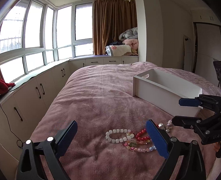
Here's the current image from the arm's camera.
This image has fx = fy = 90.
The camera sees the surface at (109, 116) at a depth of 273 millimetres.
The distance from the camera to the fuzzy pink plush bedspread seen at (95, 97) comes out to 356 millimetres.
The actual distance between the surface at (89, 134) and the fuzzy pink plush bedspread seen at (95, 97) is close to 168 millimetres.
